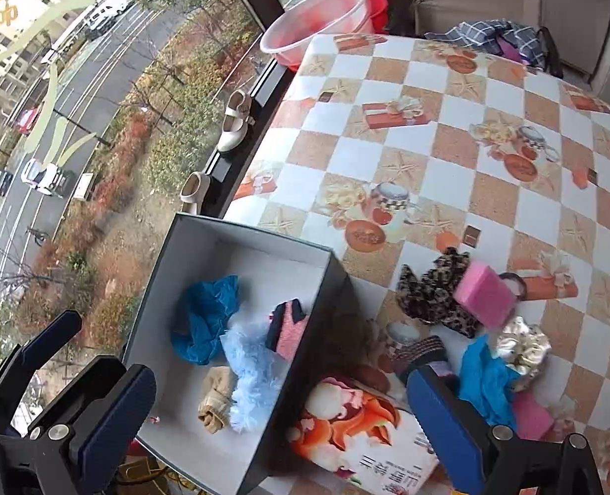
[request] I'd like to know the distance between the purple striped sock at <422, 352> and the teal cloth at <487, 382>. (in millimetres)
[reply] 77 millimeters.
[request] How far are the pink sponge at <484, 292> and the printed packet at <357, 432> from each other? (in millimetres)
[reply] 183 millimeters.
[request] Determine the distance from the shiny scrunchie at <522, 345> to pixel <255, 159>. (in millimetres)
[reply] 441 millimeters.
